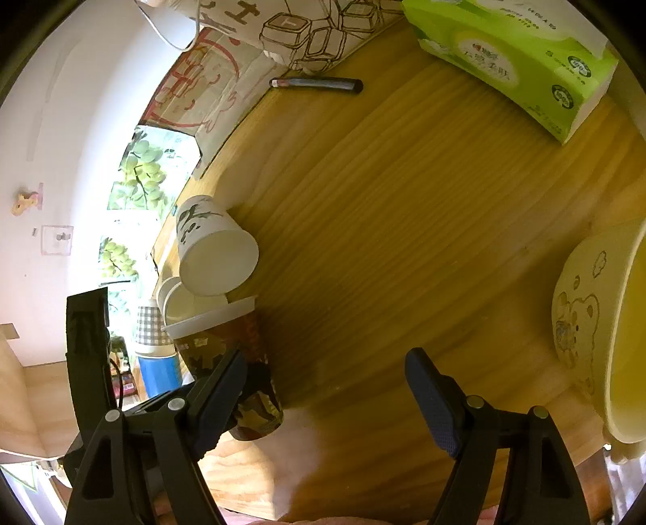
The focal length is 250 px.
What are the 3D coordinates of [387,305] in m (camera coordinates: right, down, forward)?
(0.040, 0.013, 0.162)

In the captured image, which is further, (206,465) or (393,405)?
(206,465)

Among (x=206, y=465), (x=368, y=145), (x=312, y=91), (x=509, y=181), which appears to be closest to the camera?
(x=509, y=181)

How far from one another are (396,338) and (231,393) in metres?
0.11

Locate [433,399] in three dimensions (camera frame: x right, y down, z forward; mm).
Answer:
(39, 42, 79)

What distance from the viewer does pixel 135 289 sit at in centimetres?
44.6

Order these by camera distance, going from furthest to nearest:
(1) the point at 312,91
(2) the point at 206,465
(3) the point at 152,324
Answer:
(2) the point at 206,465, (3) the point at 152,324, (1) the point at 312,91

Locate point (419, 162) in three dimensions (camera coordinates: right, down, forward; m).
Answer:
(0.061, -0.081, 0.143)

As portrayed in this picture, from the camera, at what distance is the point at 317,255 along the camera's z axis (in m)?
0.19

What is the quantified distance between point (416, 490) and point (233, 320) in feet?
0.69

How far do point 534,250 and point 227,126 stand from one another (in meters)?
0.33

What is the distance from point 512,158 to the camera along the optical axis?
4.32 inches

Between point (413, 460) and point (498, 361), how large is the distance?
103 millimetres

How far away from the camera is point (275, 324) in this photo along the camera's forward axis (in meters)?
0.21

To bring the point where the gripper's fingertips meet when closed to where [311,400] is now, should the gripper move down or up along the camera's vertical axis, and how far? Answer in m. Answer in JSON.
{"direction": "down", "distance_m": 0.063}

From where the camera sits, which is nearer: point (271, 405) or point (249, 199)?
point (271, 405)

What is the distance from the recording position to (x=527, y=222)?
0.11 m

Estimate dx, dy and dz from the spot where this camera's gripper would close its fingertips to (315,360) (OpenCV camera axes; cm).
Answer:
(-1.0, 2.4, 6.5)

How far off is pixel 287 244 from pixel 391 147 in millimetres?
113

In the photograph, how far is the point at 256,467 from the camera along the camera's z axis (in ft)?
0.84

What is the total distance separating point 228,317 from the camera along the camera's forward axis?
0.17 m

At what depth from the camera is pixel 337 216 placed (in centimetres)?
17.7

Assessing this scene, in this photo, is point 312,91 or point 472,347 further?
point 312,91

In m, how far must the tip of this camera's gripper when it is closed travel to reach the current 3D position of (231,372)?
0.05

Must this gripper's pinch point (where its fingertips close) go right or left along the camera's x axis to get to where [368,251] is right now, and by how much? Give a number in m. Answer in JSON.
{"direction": "right", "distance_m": 0.027}

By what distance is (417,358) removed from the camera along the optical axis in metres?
0.10

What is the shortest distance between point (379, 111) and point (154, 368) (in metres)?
0.43
